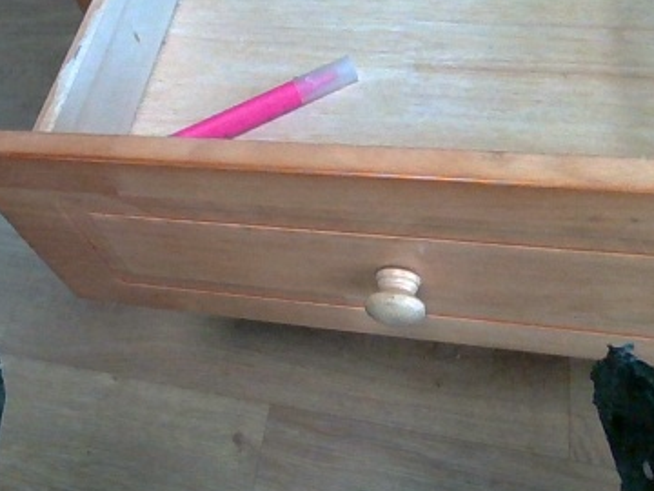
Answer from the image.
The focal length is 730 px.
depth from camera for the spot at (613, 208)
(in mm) That's 248 mm.
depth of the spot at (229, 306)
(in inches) 14.8 in.
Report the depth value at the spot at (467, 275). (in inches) I'd estimate 11.9 in.
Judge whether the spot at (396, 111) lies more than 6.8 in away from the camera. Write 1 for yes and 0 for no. 1
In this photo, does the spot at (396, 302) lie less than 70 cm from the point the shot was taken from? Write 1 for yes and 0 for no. 1
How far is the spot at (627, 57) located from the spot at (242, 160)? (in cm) Around 24.8 cm.
